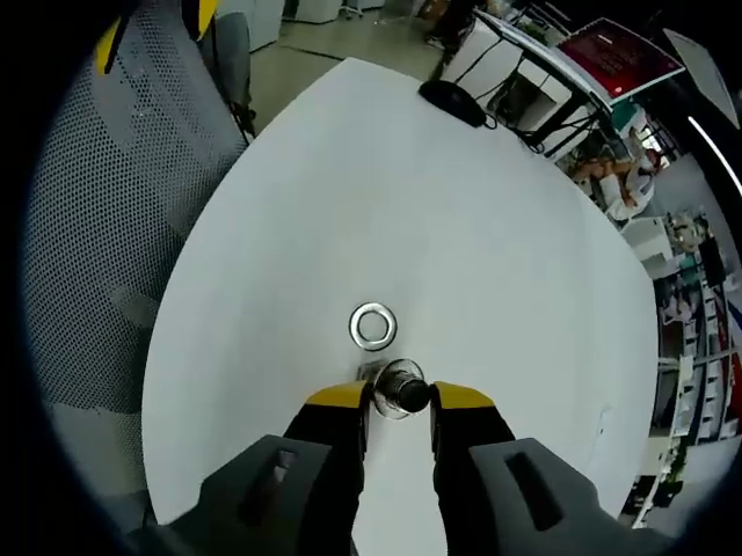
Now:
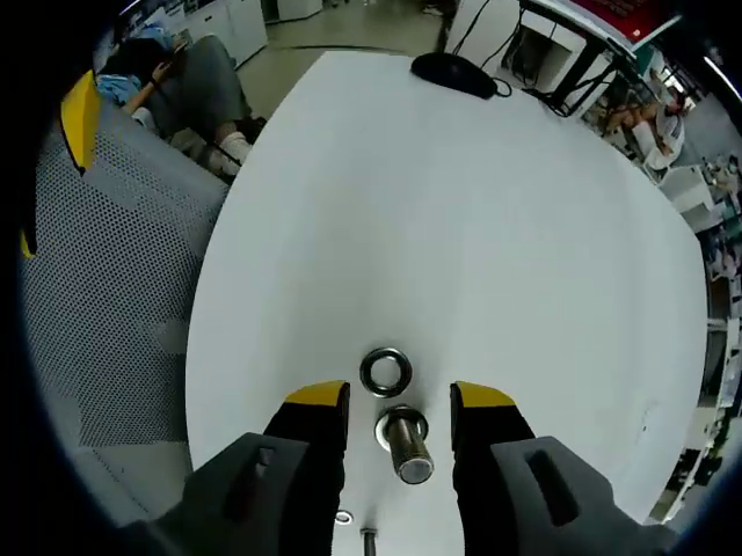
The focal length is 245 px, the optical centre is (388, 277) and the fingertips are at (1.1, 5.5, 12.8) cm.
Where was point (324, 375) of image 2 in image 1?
[309, 339]
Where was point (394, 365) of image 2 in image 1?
[382, 320]
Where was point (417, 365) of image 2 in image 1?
[400, 327]
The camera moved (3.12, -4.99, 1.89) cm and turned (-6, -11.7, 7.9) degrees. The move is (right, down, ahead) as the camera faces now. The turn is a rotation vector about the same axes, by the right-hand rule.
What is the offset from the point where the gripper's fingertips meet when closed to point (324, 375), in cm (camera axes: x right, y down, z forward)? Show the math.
In image 1: (309, 339)
Lens distortion: too large to triangulate
Estimated depth ≈ 16.0 cm
Right of the camera ≈ -4.6 cm
Down from the camera ≈ 7.0 cm
Offset = (right, down, depth) - fingertips = (-4.6, 7.0, 16.0) - (1.1, 5.5, 12.8) = (-5.7, 1.5, 3.2) cm
Is that point where the fingertips would close? no
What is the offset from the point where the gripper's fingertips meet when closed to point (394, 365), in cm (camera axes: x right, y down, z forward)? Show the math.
In image 1: (382, 320)
Lens distortion: small
With the camera's turn undone = (382, 320) rotated by (6, 11.7, -7.9) degrees = (436, 291)
Disparity in y = 291 - 365 = -74 px
Pixels from centre = 291 - 277 = 14 px
Depth = (focal length · move down - pixels from centre · move ahead) / disparity = (245 · (-4.99) - 14 · 1.89) / (-74) = (-1222.55 - 26.46) / (-74) = -1249.01 / (-74) = 16.9 cm
Right of the camera ≈ 0.5 cm
Down from the camera ≈ 6.4 cm
Offset = (right, down, depth) - fingertips = (0.5, 6.4, 16.9) - (1.1, 5.5, 12.8) = (-0.6, 0.9, 4.1) cm
Is that point where the fingertips would close? no
